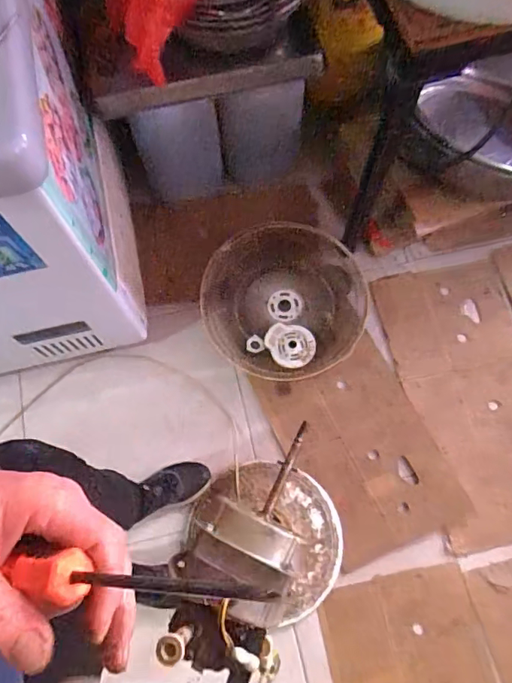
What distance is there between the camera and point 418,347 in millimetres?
1384

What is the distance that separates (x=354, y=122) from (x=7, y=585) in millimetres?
1256

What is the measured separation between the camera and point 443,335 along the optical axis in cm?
136.4

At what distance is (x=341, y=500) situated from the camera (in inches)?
49.35

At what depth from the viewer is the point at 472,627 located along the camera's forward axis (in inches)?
43.91

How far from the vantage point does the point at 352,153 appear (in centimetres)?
131.7

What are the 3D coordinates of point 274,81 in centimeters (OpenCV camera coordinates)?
(4.3, -61.4, 117.2)

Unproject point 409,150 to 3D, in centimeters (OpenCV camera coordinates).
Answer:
(38.7, -48.1, 125.1)

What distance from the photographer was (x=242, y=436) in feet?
4.000

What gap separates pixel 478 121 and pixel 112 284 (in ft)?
3.872

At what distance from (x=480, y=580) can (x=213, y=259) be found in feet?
3.376

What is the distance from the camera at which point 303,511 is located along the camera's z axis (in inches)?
46.55

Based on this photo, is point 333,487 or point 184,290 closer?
point 333,487

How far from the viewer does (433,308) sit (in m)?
1.381

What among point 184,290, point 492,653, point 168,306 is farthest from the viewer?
point 184,290

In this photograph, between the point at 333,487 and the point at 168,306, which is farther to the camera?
the point at 168,306

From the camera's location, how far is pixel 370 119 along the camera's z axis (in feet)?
3.946

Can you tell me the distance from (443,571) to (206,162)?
1210mm

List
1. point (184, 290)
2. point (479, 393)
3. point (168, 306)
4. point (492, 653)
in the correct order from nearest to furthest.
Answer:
point (492, 653) → point (479, 393) → point (168, 306) → point (184, 290)

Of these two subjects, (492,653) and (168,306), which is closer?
(492,653)

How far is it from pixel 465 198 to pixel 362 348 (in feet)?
1.549

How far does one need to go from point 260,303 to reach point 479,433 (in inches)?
26.34

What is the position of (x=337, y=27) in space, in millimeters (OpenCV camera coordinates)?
(171, -655, 1036)
